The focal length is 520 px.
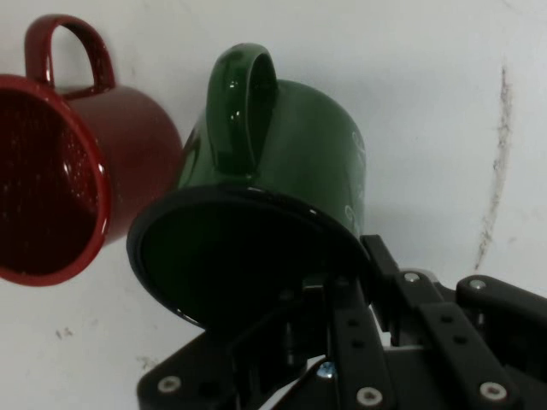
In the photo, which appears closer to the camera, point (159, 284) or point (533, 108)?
point (159, 284)

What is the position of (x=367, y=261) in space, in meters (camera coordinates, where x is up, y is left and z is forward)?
(-0.019, -0.030, 0.168)

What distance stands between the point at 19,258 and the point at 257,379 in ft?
0.571

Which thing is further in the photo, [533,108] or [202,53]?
[202,53]

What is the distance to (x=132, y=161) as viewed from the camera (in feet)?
0.796

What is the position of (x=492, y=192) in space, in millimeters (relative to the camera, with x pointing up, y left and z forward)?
(6, -108, 258)

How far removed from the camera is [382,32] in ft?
0.835

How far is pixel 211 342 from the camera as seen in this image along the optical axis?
12.4 cm

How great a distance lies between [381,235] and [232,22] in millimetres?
138

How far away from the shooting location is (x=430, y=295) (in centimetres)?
13.9

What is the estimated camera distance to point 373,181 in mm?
273

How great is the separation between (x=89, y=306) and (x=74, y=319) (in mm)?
17

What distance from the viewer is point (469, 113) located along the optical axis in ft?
0.829

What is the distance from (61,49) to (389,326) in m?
0.246

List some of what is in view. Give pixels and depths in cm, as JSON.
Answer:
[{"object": "red mug", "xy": [60, 171], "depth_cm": 31.6}, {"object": "dark green mug", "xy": [281, 180], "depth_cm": 15.5}]

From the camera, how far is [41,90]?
0.708 ft

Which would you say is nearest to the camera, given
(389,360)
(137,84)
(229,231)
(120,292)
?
(389,360)

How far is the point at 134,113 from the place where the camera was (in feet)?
0.871
